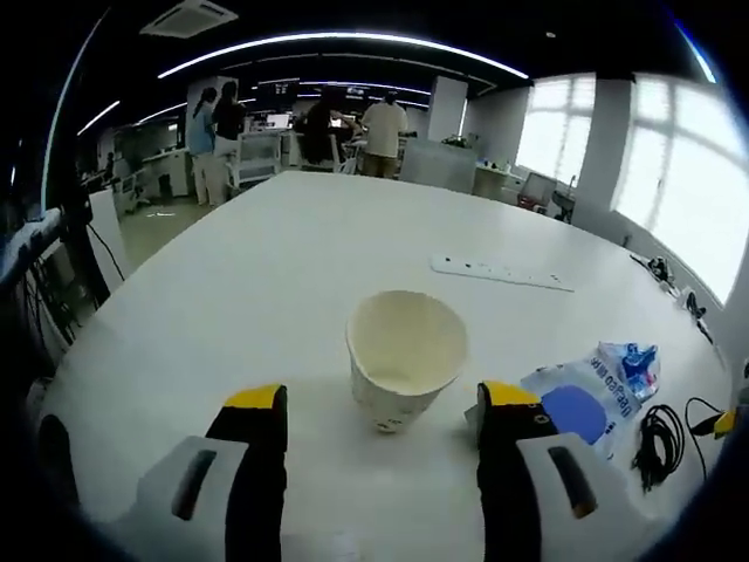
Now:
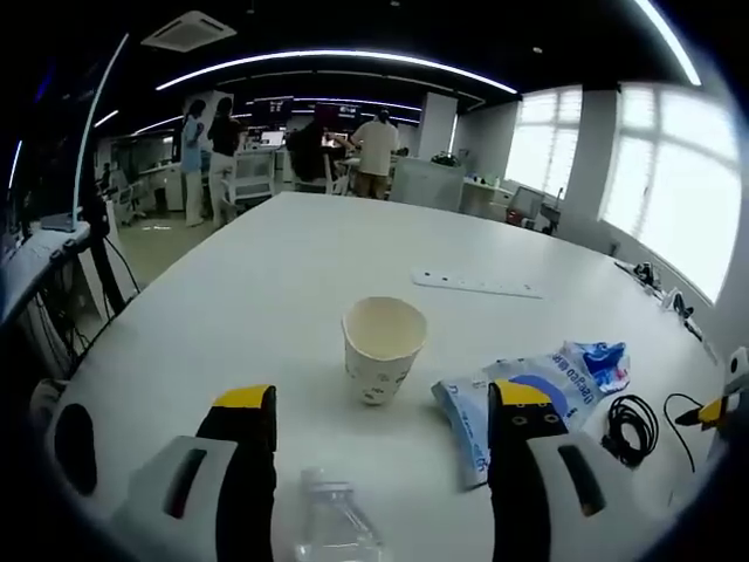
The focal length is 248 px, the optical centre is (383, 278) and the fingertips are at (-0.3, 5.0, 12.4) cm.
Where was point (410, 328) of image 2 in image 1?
[440, 335]
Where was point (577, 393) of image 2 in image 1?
[615, 405]
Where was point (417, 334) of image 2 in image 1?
[453, 343]
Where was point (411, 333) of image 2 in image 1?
[442, 341]
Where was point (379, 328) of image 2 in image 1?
[395, 335]
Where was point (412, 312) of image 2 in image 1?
[441, 313]
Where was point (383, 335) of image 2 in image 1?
[401, 345]
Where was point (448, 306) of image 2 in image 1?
[473, 298]
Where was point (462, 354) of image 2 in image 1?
[492, 356]
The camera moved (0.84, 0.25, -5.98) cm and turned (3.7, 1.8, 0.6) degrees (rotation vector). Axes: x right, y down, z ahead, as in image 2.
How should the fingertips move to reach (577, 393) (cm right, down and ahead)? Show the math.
In image 1: (615, 405)
Lens distortion: too large to triangulate
Depth ≈ 20.5 cm
Right of the camera ≈ 23.6 cm
Down from the camera ≈ 14.0 cm
Offset = (right, down, depth) - fingertips = (23.6, 14.0, 20.5) - (-0.3, 5.0, 12.4) = (23.9, 9.0, 8.1) cm
Would closing now pinch that exact spot? no
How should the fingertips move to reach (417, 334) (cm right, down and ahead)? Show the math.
In image 1: (453, 343)
Lens distortion: small
With the camera's turn undone = (453, 343) rotated by (-3.7, -1.8, -0.6) degrees = (447, 359)
Parallax in x = 447 - 417 = 30 px
Pixels from centre = 447 - 383 = 64 px
Depth = (focal length * move right - pixels from centre * move ahead) / parallax = (248 * 0.84 - 64 * (-5.98)) / 30 = (208.32 - (-382.72)) / 30 = 591.04 / 30 = 19.7 cm
Right of the camera ≈ 2.8 cm
Down from the camera ≈ 4.6 cm
Offset = (right, down, depth) - fingertips = (2.8, 4.6, 19.7) - (-0.3, 5.0, 12.4) = (3.1, -0.4, 7.3) cm
Would closing now pinch that exact spot? no
